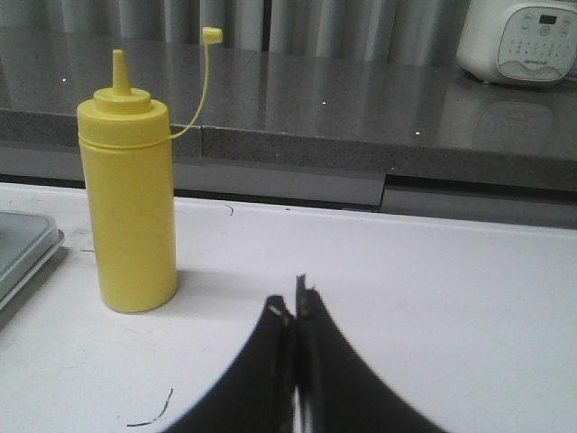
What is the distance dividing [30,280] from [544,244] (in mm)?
542

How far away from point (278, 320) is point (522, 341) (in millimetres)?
352

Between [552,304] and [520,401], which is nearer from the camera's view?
[520,401]

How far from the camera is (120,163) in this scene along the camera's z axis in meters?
0.303

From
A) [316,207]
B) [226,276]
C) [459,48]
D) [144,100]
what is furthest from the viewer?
[459,48]

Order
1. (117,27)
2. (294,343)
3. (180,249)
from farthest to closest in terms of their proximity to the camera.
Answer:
1. (117,27)
2. (180,249)
3. (294,343)

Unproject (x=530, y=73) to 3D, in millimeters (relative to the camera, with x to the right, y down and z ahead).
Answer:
(464, -251, 851)

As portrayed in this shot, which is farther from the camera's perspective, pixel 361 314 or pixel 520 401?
pixel 361 314

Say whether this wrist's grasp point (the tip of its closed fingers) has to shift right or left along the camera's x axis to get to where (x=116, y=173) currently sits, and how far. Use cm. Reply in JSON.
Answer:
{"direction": "left", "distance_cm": 11.9}

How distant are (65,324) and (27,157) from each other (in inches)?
11.25

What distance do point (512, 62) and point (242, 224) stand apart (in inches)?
25.61

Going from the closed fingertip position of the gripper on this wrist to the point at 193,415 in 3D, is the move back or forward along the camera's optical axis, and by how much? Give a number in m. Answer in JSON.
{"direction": "back", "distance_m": 0.052}

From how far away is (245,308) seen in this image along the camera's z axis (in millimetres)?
383

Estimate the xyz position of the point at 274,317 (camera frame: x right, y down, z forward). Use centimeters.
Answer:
(-0.2, 2.4, 9.7)

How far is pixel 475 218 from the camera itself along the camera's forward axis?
0.569 meters

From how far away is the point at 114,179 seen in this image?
1.007ft

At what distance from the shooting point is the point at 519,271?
0.470m

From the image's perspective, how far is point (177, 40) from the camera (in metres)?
0.983

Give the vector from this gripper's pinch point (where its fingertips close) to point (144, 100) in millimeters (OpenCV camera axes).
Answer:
(-99, -104, 186)

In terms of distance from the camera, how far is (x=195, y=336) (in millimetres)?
348

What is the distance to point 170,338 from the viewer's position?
0.344 metres

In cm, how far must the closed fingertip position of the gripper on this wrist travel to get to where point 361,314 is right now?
28.7

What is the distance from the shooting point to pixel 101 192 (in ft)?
1.026

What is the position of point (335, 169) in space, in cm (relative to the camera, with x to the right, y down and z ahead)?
(6.0, -4.4, 53.2)

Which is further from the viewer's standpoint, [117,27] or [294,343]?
[117,27]

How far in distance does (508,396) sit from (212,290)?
246mm

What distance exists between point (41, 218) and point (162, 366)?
195 mm
